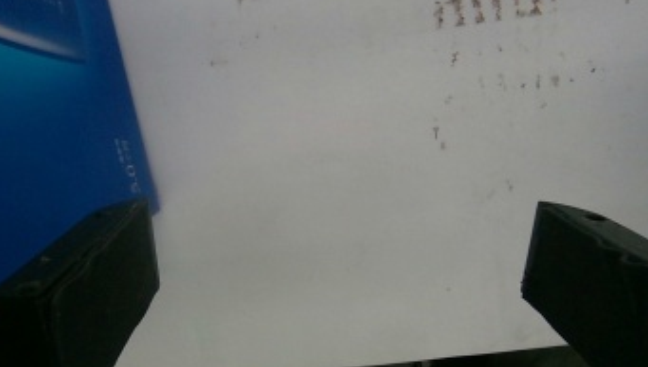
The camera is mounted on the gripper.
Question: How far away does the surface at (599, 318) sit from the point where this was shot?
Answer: 7.9cm

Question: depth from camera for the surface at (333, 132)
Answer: 26.1cm

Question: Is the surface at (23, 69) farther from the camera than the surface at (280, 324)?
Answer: No

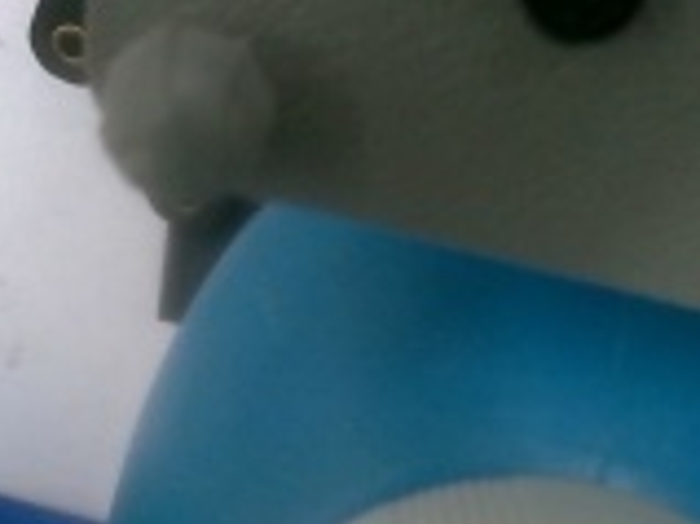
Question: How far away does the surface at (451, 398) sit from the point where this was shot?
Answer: 6.9cm

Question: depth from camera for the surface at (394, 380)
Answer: 7.1cm

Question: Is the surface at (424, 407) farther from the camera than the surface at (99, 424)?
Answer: No

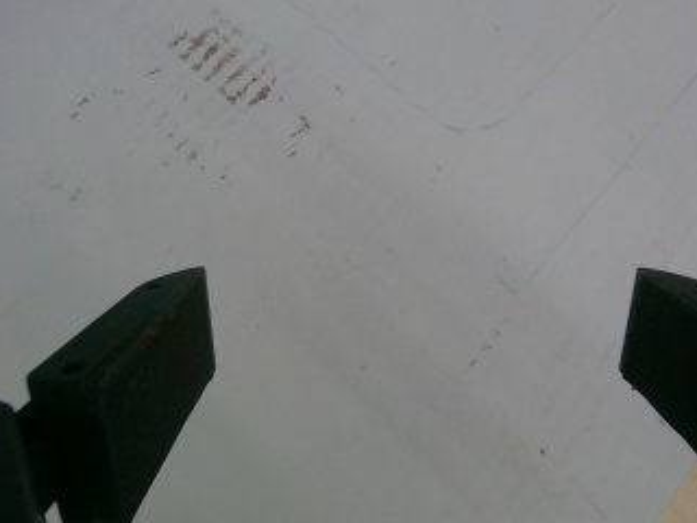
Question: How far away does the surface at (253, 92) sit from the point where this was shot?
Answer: 29.0cm

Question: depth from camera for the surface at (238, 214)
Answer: 26.9cm

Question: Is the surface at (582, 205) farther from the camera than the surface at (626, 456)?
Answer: Yes

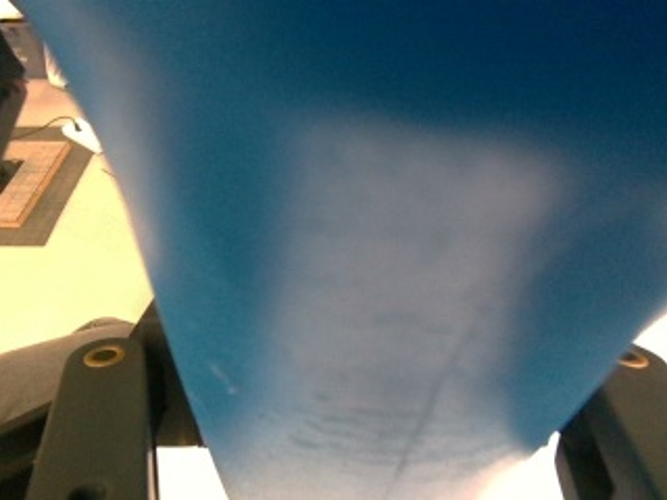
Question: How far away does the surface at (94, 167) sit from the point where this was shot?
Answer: 156.7cm

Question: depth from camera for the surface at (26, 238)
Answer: 131.5cm

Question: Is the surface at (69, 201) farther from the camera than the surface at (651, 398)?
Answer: Yes

